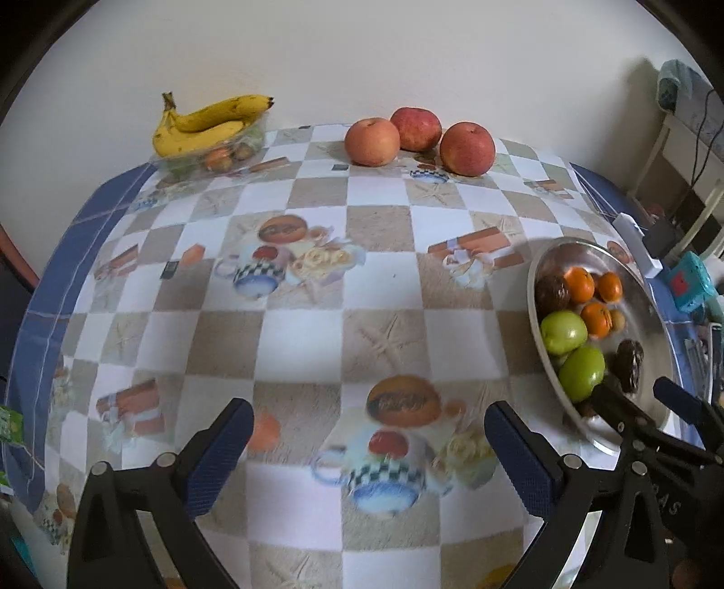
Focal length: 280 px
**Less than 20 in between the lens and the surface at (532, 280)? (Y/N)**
Y

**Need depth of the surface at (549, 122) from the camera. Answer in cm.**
From the viewpoint of this photo, the surface at (549, 122) is 34.5 cm away.

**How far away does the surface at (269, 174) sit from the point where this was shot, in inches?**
Measured from the camera, the surface at (269, 174) is 12.4 in away.

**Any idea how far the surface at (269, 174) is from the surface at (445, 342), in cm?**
The vector from the surface at (269, 174) to the surface at (445, 342) has a length of 29.9 cm.

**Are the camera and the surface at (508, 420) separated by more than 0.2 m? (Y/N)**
N

